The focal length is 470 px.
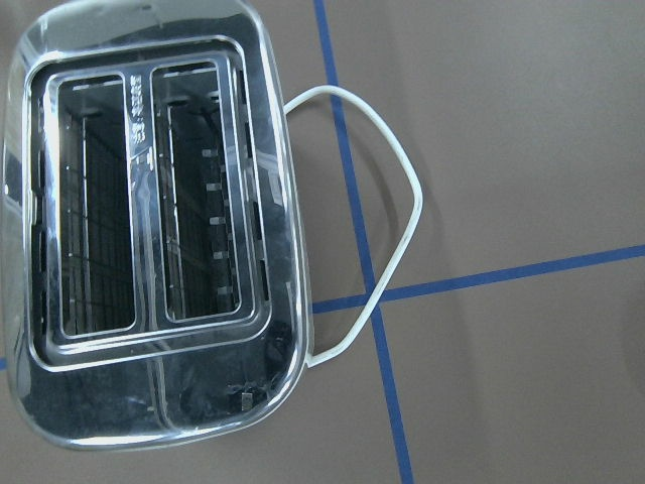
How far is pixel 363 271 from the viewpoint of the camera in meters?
0.417

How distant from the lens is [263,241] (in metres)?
0.239

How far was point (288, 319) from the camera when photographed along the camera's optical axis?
0.232m

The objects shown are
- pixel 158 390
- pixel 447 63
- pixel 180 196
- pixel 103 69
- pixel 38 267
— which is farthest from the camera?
pixel 447 63

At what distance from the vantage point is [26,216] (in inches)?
9.68

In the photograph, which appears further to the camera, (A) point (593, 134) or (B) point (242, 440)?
(A) point (593, 134)

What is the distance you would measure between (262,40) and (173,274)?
0.458 feet

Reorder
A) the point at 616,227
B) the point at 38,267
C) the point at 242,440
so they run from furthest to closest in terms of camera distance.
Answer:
the point at 616,227
the point at 242,440
the point at 38,267

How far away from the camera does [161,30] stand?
0.263 meters

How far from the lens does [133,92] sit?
0.260 meters

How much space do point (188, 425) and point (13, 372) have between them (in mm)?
93

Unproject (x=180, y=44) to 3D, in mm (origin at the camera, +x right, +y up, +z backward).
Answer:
(-80, 112, -263)

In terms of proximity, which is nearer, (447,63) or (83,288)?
(83,288)

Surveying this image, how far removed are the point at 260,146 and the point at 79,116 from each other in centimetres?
12.2

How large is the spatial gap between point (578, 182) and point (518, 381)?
191 millimetres

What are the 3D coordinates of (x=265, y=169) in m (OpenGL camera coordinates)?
(-0.030, 0.039, -0.249)

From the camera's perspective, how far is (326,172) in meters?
0.436

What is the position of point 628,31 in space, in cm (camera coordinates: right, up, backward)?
(30.5, 21.2, -46.3)

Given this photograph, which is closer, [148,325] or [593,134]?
[148,325]

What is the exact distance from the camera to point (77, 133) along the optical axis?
282 millimetres

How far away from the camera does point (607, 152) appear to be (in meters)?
0.438

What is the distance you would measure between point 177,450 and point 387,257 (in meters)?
0.241

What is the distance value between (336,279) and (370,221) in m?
0.062
